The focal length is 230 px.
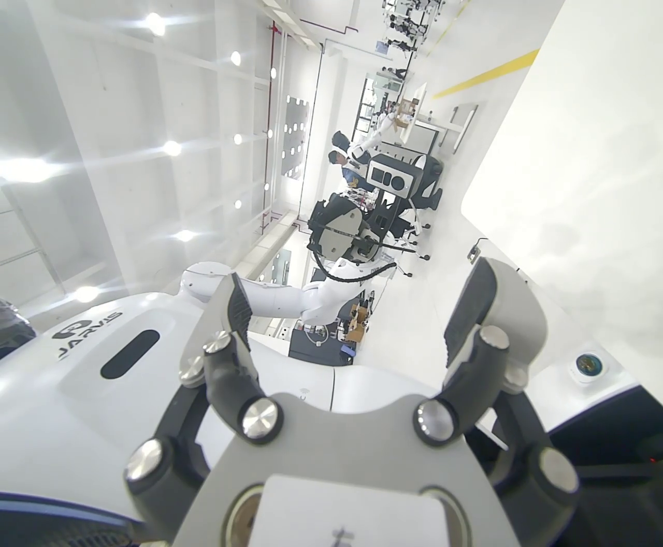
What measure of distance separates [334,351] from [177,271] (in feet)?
12.81

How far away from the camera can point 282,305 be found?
1.771 feet

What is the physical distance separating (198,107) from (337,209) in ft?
20.81

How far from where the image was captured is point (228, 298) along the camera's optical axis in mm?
100

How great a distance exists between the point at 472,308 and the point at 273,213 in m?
8.19

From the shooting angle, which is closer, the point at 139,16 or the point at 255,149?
the point at 139,16

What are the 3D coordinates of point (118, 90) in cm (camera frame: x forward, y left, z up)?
(356.6, 359.5, 255.6)

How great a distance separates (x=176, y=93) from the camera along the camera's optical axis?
14.315 ft

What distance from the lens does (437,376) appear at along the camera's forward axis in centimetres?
177.8

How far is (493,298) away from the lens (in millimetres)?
75

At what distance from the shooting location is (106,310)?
1.052ft

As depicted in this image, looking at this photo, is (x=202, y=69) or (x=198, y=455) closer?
(x=198, y=455)

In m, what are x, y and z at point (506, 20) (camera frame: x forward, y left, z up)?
(2.245, -1.508, 2.284)

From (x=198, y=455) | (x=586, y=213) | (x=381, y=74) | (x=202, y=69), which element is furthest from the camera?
(x=381, y=74)

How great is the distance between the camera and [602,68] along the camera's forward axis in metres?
0.34

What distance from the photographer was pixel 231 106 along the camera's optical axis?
5.53 metres

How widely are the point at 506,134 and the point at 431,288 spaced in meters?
1.94

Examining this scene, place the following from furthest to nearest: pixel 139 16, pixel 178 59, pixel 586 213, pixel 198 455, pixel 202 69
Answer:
pixel 202 69 → pixel 178 59 → pixel 139 16 → pixel 586 213 → pixel 198 455

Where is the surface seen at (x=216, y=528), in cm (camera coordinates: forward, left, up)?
(4.2, 2.5, -5.0)

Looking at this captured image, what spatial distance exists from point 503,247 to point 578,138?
0.19 metres

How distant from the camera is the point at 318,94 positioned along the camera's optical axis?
21.546 feet

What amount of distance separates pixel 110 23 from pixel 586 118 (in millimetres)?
5765
